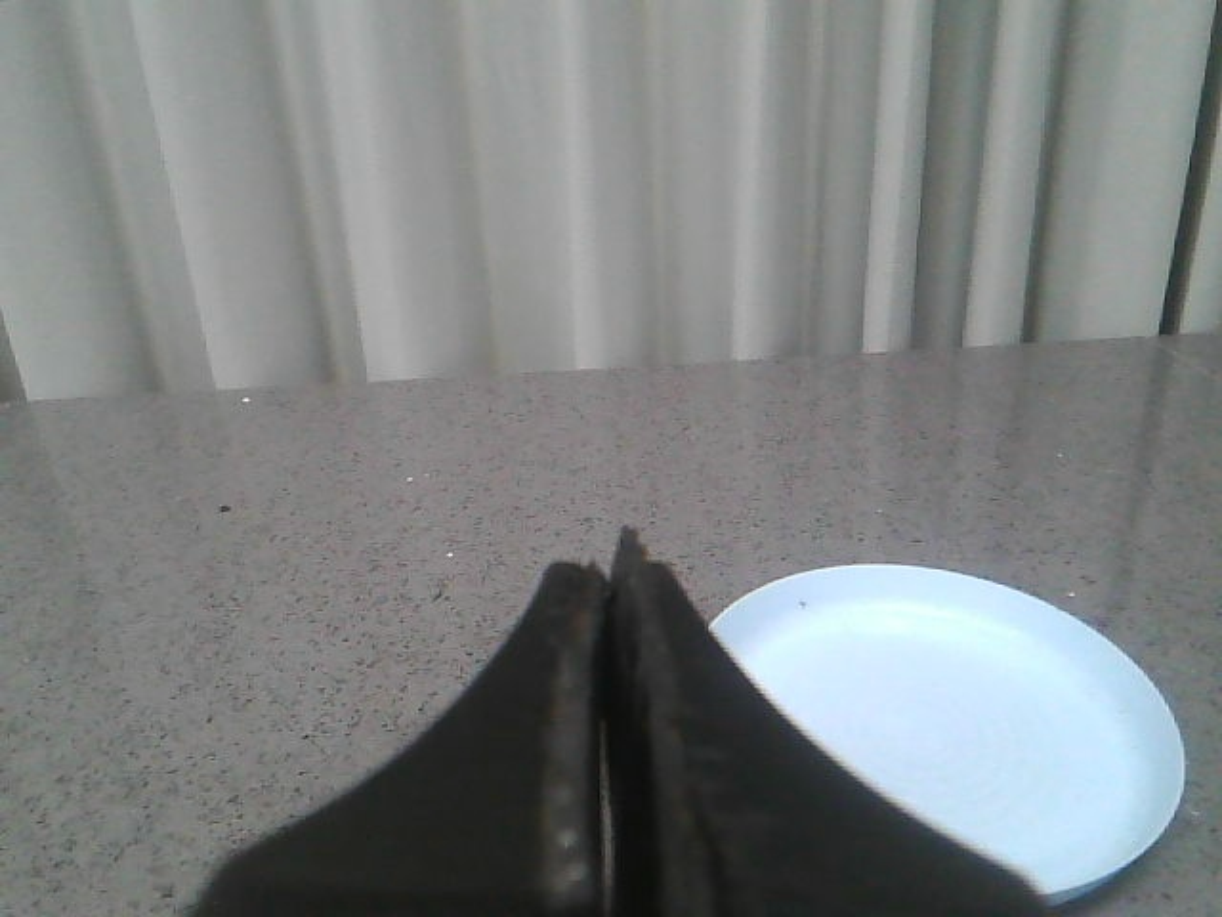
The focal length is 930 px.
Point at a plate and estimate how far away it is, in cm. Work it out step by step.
Pixel: (974, 702)
Edges: (780, 579), (1166, 826)
Size in the image = √((1166 − 780)² + (826 − 579)²) = 458 px
True size ≈ 18.2 cm
Depth = focal length × true size ÷ size in the image = 930 × 18.2 ÷ 458 = 37.0 cm
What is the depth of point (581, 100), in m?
0.70
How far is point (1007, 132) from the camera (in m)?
0.72
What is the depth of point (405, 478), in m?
0.63
